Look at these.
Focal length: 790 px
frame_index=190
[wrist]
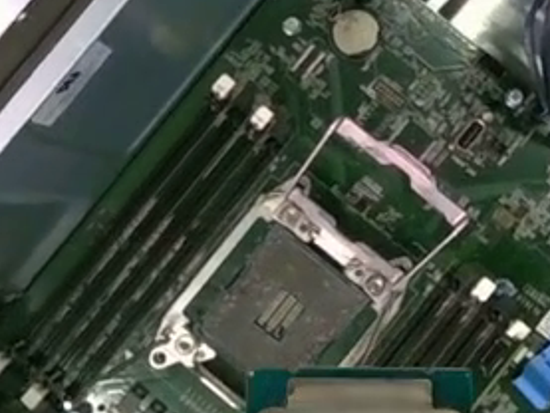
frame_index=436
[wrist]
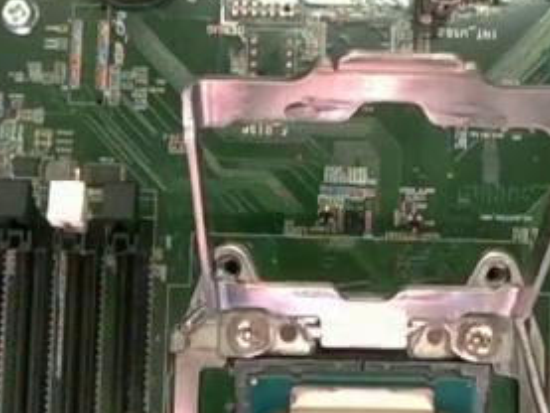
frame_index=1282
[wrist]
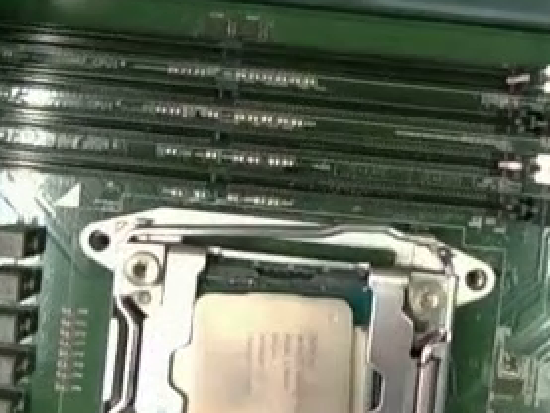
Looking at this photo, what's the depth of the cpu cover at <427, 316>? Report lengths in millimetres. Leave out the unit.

191

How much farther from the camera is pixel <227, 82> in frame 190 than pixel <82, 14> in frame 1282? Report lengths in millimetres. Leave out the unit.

128

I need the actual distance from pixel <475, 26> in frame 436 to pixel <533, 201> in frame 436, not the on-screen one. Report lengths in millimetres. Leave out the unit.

39

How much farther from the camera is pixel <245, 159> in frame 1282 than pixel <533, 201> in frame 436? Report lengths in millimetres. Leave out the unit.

31

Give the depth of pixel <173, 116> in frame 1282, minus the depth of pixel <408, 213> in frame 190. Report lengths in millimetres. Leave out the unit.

-141

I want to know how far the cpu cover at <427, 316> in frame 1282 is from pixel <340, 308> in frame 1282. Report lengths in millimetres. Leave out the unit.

21

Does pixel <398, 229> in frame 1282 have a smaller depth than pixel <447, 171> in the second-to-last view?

No.

